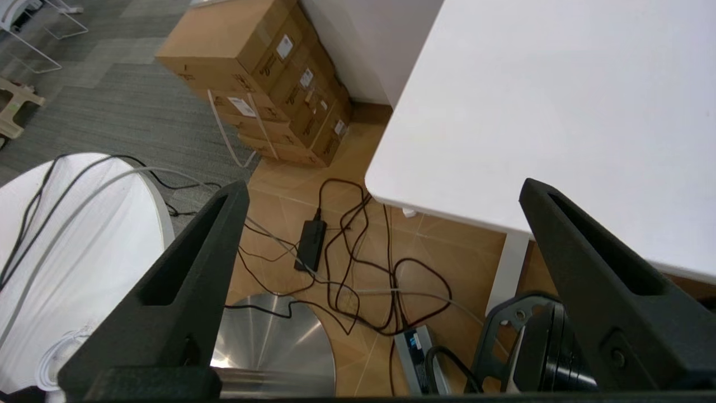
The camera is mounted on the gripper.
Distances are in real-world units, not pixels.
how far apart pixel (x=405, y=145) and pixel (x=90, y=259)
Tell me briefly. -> Between pixel (x=405, y=145) and pixel (x=90, y=259), the distance is 533mm.
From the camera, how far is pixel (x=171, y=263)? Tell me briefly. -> Pixel (x=171, y=263) is at a depth of 87mm.
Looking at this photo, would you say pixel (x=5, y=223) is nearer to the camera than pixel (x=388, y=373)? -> yes
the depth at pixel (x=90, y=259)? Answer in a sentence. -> As far as I can tell, pixel (x=90, y=259) is 576mm from the camera.
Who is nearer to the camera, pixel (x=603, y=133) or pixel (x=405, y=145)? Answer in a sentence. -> Of pixel (x=603, y=133) and pixel (x=405, y=145), the camera is closer to pixel (x=603, y=133).
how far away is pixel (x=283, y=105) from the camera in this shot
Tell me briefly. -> The photo places pixel (x=283, y=105) at a depth of 1144mm.
